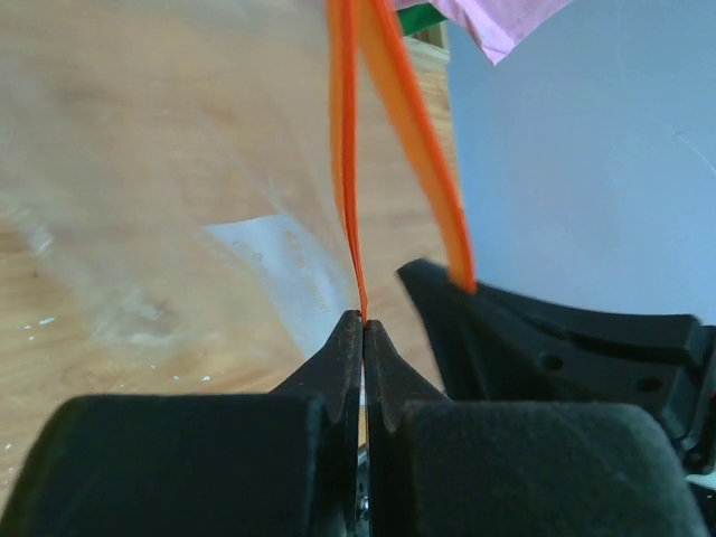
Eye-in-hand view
**Work out how far the spot at pixel (x=294, y=191) is from the camera's viewpoint.
Options: 7.1 centimeters | 45.1 centimeters | 13.1 centimeters | 24.3 centimeters**
45.1 centimeters

**Let me know the depth of the spot at pixel (x=573, y=40).
Options: 62.0 centimeters | 42.9 centimeters**
62.0 centimeters

**Please report the distance between the lens and the spot at pixel (x=223, y=138).
Options: 39.3 centimeters | 63.8 centimeters**
39.3 centimeters

**Camera-to-spot at pixel (x=321, y=45) range?
Options: 22.2 centimeters | 47.4 centimeters**
47.4 centimeters

**Along the viewing direction, how far away is the spot at pixel (x=130, y=140)?
Options: 23.5 centimeters | 33.3 centimeters | 16.6 centimeters**
33.3 centimeters

**Find the difference in distance from the camera, the spot at pixel (x=527, y=102) versus the spot at pixel (x=652, y=370).
Options: 36.5 centimeters | 52.2 centimeters**
52.2 centimeters

**What's the spatial distance between the spot at pixel (x=223, y=138) and the spot at pixel (x=573, y=40)?
Options: 52.7 centimeters | 92.8 centimeters | 30.0 centimeters**
52.7 centimeters

